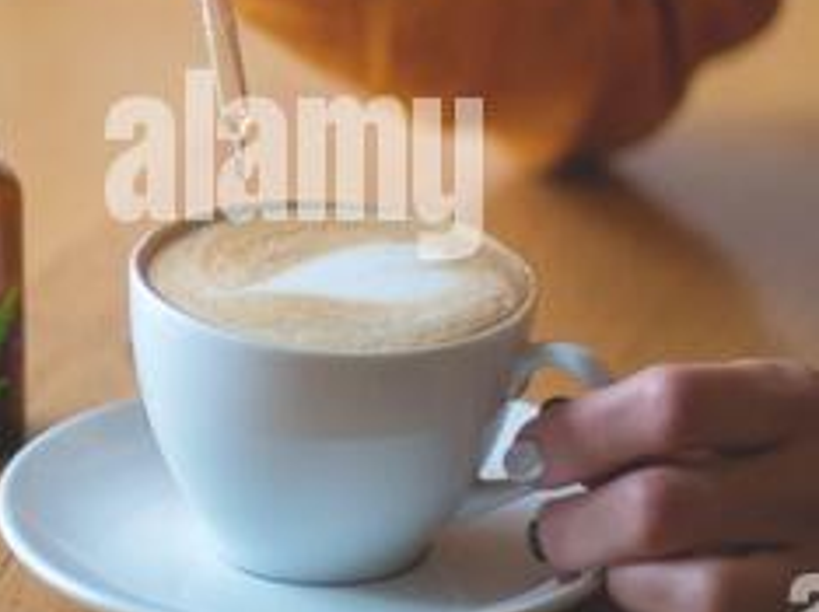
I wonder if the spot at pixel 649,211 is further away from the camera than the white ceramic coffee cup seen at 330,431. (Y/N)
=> Y
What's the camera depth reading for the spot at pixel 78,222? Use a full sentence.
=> The range from the camera to the spot at pixel 78,222 is 1.136m.
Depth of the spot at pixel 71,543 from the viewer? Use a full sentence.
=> The camera depth at the spot at pixel 71,543 is 0.920m.
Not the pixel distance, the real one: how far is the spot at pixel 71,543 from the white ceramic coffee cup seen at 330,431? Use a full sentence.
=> The distance of the spot at pixel 71,543 from the white ceramic coffee cup seen at 330,431 is about 0.075m.
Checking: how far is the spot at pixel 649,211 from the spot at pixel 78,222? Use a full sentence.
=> The spot at pixel 649,211 and the spot at pixel 78,222 sit about 0.171m from each other.
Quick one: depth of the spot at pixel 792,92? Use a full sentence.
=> The distance from the camera to the spot at pixel 792,92 is 1.291m.
